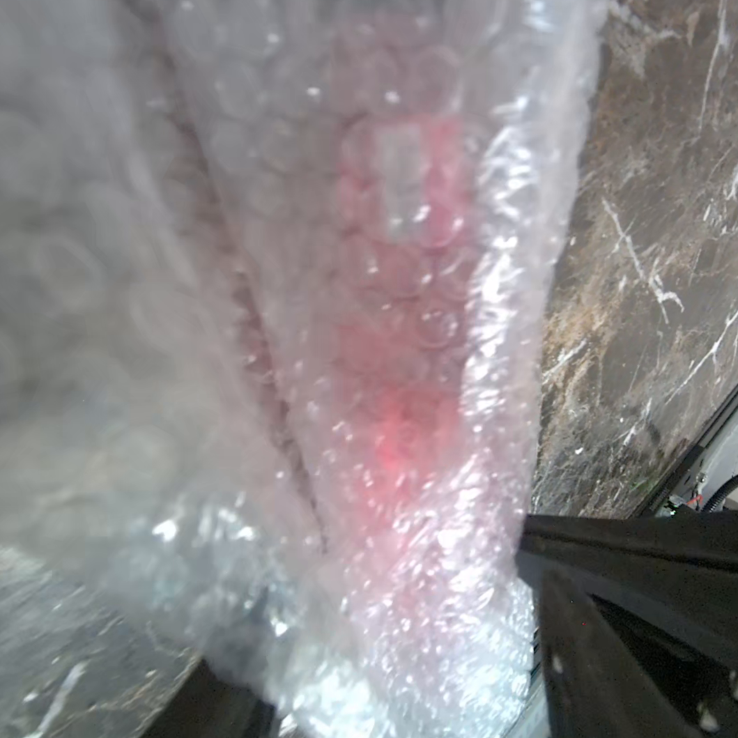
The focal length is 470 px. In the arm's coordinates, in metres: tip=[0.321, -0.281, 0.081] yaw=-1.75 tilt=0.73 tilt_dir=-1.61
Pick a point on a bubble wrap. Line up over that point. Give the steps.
Bubble wrap: pixel (26, 226)
Where the gripper would land: (266, 441)
Error right in the image ≈ -0.043 m
Error up in the image ≈ 0.066 m
Image right, in the arm's axes = (cos(yaw), sin(yaw)) = (cos(-1.75), sin(-1.75)) = (-0.178, -0.984)
Image up, in the arm's axes = (-sin(yaw), cos(yaw)) = (0.984, -0.178)
Move = error right × image right + error up × image up = -0.043 × (-0.178, -0.984) + 0.066 × (0.984, -0.178) = (0.073, 0.031) m
Target = tip + move = (0.321, -0.281) + (0.073, 0.031) = (0.394, -0.250) m
Length of the move = √(0.073² + 0.031²) = 0.079 m
Lined up before the move (within 0.02 m)? 0.079 ≥ 0.02, so no
